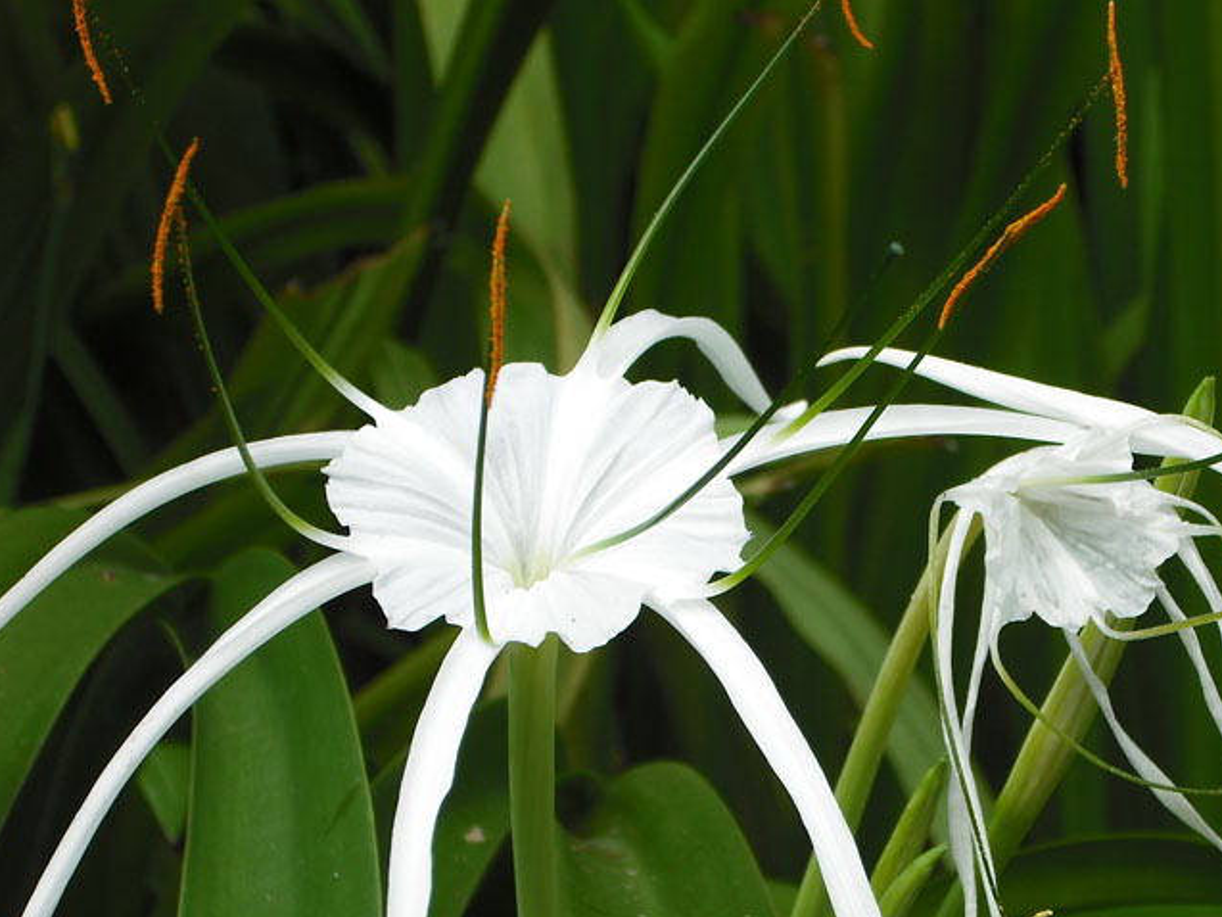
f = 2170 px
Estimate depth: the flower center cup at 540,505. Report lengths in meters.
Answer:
Maybe 0.369m.
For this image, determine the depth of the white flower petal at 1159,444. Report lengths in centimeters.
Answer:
35.6cm, roughly.
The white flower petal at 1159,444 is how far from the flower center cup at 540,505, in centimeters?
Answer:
10.4cm
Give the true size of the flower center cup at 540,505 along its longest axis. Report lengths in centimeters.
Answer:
Around 6.9cm, longest side.
